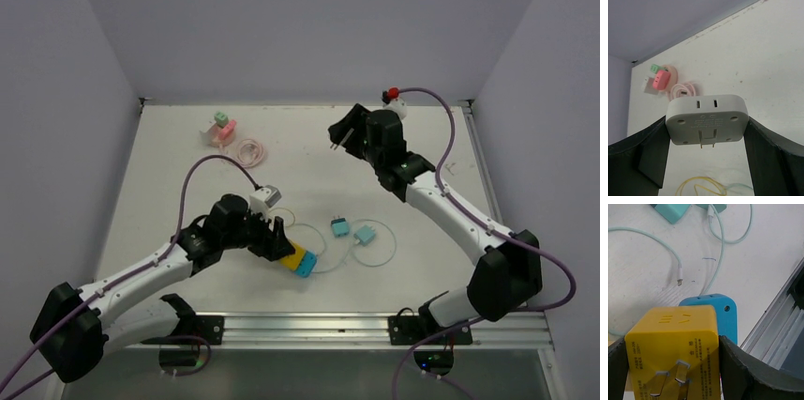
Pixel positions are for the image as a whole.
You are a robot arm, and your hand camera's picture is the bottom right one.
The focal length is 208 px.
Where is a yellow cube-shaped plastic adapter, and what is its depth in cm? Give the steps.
Location: (673, 328)
Edge pixels: (628, 361), (718, 357)
Apparent size = √((718 - 628)² + (361 - 357)²) = 90 px
Physical size ≈ 5.7 cm
Depth = focal length × physical size / apparent size = 208 × 5.7 / 90 = 13.2 cm
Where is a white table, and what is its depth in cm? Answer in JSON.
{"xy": [768, 254], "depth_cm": 36.7}
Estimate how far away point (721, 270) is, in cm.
31.2
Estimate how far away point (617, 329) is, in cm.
23.3
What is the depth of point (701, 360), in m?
0.126
